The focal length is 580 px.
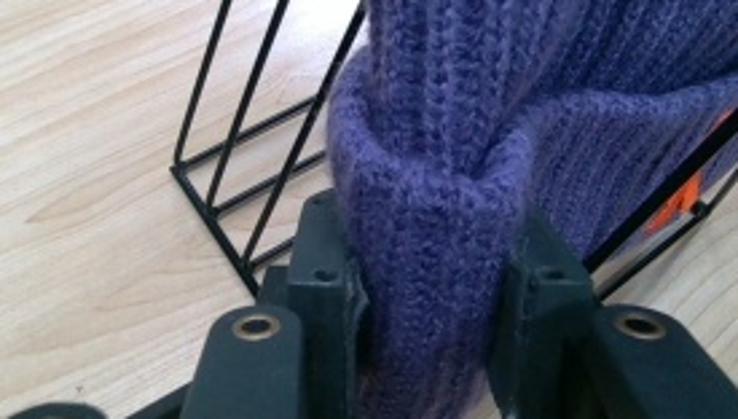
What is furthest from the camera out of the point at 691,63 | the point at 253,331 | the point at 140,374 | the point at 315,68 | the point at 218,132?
the point at 315,68

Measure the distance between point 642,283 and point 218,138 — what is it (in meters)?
0.202

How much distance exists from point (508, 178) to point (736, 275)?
0.767 ft

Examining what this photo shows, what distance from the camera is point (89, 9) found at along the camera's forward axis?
31.9 cm

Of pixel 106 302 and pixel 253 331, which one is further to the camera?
pixel 106 302

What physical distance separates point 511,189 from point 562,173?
0.028m

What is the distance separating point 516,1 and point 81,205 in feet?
0.782

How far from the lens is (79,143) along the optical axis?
27.1 cm

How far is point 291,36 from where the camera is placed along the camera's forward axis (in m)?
0.318

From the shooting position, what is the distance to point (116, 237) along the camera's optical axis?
247 mm

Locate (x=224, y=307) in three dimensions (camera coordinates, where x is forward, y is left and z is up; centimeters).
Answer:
(23.5, 5.9, -4.0)

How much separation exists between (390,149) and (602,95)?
0.130ft

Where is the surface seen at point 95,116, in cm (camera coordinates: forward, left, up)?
(28.0, 13.4, 4.5)

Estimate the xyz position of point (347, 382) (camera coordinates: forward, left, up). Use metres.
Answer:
(0.079, 0.003, -0.023)

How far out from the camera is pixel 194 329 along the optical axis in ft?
0.752

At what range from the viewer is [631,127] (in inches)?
3.69

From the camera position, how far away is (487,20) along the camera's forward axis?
0.213 ft

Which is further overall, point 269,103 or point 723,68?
point 269,103

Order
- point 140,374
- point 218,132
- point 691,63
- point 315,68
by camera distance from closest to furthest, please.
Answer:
point 691,63 → point 140,374 → point 218,132 → point 315,68

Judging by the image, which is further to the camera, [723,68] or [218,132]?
[218,132]

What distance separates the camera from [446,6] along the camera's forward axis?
6.4cm

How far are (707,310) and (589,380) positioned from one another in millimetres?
211

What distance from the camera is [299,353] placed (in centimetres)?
6.6
